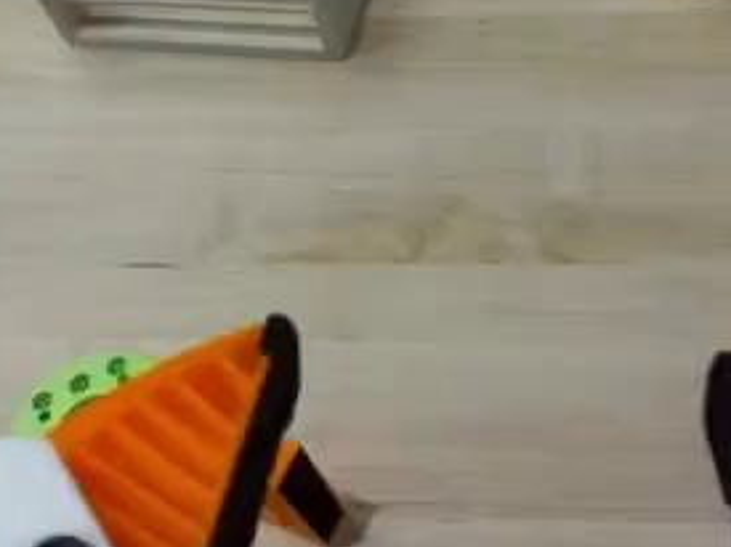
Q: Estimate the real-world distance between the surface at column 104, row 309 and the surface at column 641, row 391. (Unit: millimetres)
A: around 285 mm
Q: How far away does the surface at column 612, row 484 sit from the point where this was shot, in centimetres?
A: around 43.2 cm
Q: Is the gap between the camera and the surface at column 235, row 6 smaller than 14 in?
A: no
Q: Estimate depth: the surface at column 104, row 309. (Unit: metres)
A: around 0.540 m
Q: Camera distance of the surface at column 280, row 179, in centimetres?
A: around 56.4 cm
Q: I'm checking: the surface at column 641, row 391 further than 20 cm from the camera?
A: yes
